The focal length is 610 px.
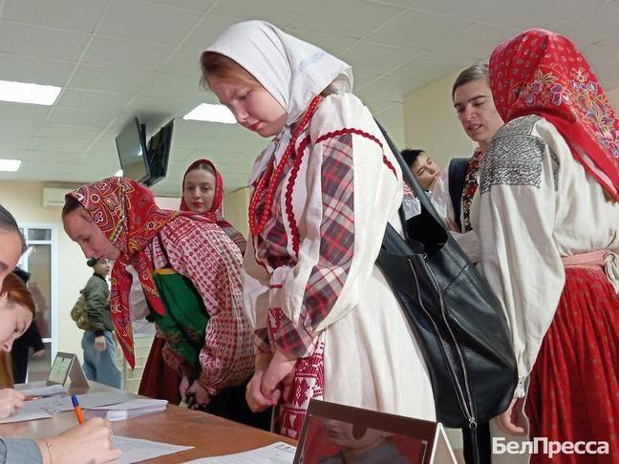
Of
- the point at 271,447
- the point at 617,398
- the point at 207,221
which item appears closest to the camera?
the point at 271,447

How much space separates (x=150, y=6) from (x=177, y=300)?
2.60 metres

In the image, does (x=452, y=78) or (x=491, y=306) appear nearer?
(x=491, y=306)

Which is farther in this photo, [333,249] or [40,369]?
[40,369]

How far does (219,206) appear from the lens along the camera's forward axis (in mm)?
2627

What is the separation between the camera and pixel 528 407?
1.26m

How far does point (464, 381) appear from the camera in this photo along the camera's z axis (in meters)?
1.06

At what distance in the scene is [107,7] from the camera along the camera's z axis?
3674mm

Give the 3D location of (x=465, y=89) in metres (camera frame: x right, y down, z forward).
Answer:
(0.50, -0.46, 1.93)

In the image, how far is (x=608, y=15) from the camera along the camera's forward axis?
419cm

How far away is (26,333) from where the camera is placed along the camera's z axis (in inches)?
140

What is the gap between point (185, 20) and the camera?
3.92m

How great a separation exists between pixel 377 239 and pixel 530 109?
555 mm

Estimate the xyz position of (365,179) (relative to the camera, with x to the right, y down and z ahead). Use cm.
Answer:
(10, -9, 105)

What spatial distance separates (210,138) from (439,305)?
20.8 ft

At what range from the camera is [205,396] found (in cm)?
169

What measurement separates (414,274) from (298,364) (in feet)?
0.84

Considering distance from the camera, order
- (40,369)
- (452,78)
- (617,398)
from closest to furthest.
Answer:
(617,398)
(452,78)
(40,369)

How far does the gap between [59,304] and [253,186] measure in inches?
367

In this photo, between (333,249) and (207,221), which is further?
(207,221)

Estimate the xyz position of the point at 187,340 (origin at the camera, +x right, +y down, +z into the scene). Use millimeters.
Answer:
(-355, 316, 1766)

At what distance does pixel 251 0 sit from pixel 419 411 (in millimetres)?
3206

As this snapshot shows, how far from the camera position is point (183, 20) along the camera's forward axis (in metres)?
3.92
